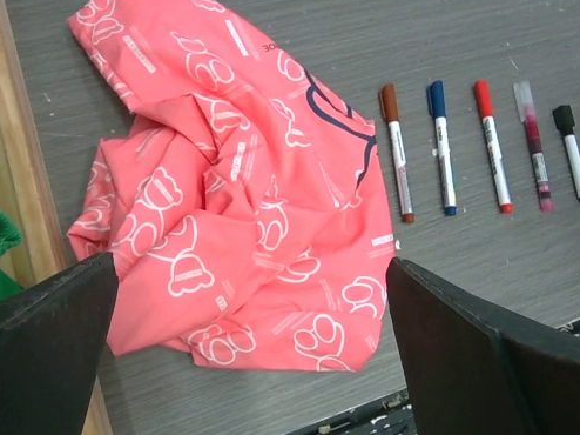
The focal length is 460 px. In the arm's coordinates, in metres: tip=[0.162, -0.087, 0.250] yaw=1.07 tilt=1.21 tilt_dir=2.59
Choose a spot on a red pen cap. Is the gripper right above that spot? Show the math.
Red pen cap: pixel (480, 87)
Spot straight below the gripper: (215, 318)
Error right in the image ≈ 0.265 m
Error up in the image ≈ 0.243 m
Image right, in the arm's axes = (cos(yaw), sin(yaw)) = (cos(1.07), sin(1.07)) = (0.480, 0.877)
Image up, in the arm's axes = (-sin(yaw), cos(yaw)) = (-0.877, 0.480)
Move = error right · image right + error up · image up = 0.265 · (0.480, 0.877) + 0.243 · (-0.877, 0.480) = (-0.086, 0.349) m
Target = tip + move = (0.162, -0.087) + (-0.086, 0.349) = (0.076, 0.262) m
Distance to move = √((-0.086)² + 0.349²) = 0.359 m
Lined up (within 0.02 m)? 0.359 ≥ 0.02, so no
